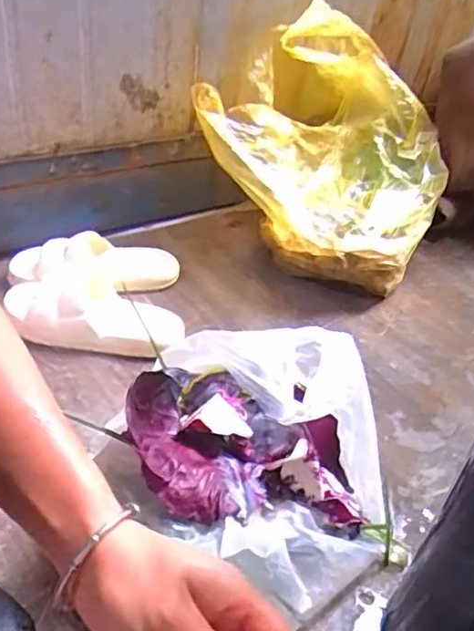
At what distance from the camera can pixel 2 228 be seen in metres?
0.868

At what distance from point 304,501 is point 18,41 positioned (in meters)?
0.644

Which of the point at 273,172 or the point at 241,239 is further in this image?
the point at 241,239

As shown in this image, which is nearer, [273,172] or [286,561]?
[286,561]

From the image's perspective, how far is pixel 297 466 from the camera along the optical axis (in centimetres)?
53.7

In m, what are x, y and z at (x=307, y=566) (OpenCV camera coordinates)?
(0.062, 0.219, 0.512)

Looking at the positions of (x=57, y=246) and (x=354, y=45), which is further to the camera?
(x=354, y=45)

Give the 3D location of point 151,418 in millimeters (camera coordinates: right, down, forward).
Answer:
(-78, 94, 538)

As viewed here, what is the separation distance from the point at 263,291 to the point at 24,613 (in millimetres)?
576

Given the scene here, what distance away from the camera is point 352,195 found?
985mm

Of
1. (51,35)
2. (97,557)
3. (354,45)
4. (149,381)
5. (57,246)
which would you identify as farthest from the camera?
(354,45)

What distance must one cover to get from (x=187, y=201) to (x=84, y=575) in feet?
2.652

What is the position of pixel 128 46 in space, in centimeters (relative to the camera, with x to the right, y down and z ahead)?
(-14.6, -36.4, 80.8)

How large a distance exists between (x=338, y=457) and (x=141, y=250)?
1.559 feet

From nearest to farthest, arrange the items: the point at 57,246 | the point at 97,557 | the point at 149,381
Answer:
the point at 97,557 → the point at 149,381 → the point at 57,246

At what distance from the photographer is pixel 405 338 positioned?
86.7 centimetres

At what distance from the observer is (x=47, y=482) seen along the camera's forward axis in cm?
31.0

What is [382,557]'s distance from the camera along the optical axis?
0.576 m

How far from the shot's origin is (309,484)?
1.787ft

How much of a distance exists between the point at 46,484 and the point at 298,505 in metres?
0.292

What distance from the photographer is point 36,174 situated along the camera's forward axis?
85.6 centimetres

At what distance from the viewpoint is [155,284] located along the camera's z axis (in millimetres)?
895

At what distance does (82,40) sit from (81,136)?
0.428 feet
